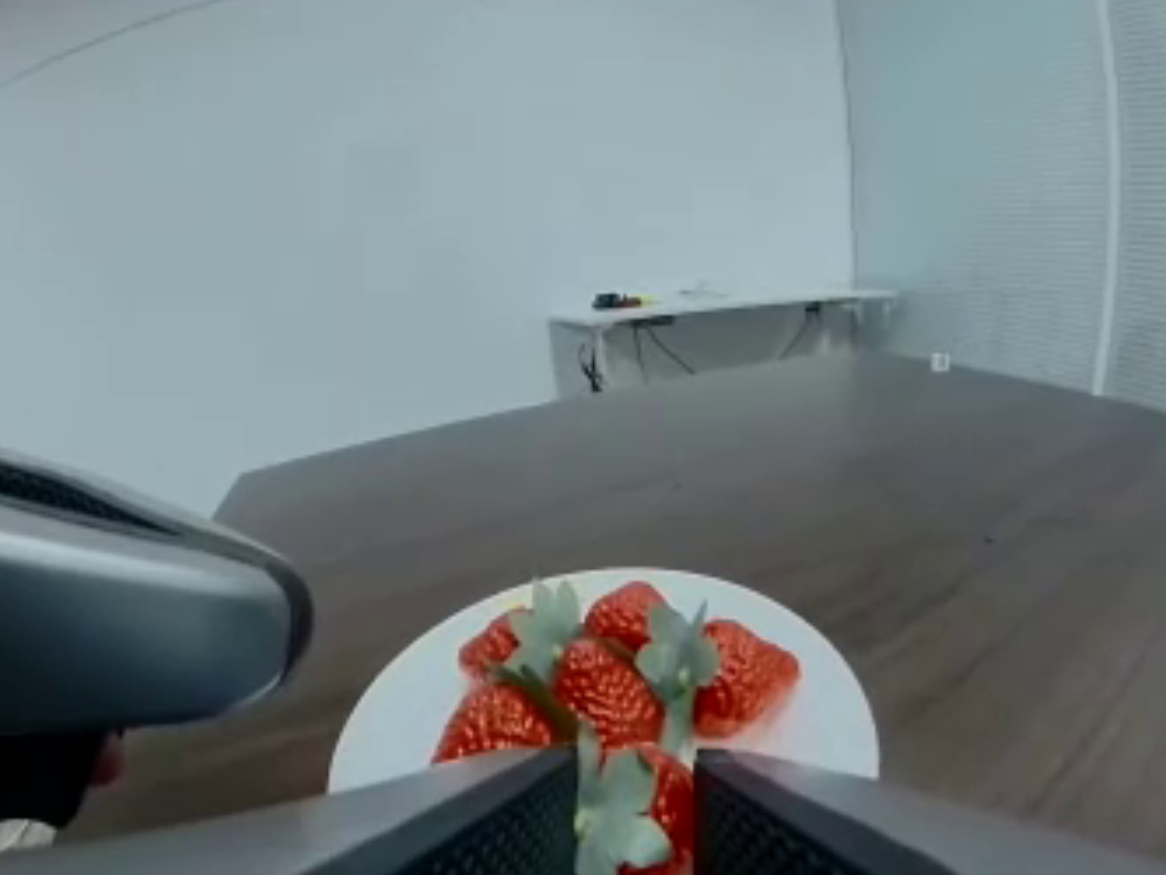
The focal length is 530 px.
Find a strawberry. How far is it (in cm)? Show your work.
Location: (751, 680)
Edges: (739, 728), (754, 634)
Apparent size = sqrt((754 - 739)**2 + (728 - 634)**2) = 95 px
Actual size ~ 2.5 cm
Depth = focal length * actual size / apparent size = 530 * 2.5 / 95 = 13.9 cm
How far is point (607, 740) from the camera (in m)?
0.135
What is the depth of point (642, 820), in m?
0.103
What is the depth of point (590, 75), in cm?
160.4
